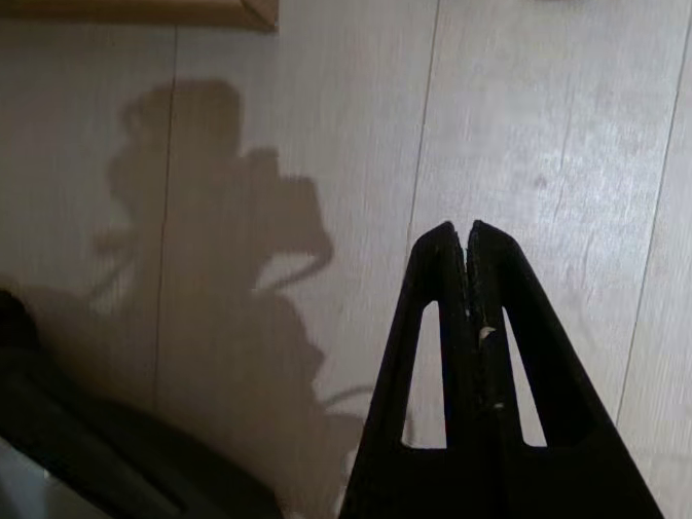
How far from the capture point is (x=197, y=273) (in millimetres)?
580

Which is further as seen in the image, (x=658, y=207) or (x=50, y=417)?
(x=658, y=207)

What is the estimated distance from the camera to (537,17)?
0.518 metres

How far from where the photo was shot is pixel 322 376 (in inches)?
23.09

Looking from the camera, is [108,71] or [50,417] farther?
[108,71]

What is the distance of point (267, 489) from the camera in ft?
1.998

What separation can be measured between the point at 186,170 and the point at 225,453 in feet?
0.834

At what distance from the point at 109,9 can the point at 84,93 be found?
101mm

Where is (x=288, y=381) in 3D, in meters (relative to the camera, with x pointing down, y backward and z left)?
(0.108, -0.590, 0.049)

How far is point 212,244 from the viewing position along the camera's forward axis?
57.4 centimetres

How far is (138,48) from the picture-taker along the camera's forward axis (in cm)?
55.3

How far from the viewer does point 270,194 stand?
563 millimetres

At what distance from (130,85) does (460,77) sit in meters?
0.269

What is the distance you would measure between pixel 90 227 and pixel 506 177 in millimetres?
352

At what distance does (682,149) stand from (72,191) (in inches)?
20.10

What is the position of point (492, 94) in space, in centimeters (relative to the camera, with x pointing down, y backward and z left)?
(-13.5, -53.2, -12.0)

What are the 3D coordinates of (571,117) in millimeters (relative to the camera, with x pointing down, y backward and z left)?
(-117, -529, -186)

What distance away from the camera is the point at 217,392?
596 mm

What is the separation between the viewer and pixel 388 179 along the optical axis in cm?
55.2

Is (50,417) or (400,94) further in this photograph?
(400,94)

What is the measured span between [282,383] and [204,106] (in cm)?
24.5
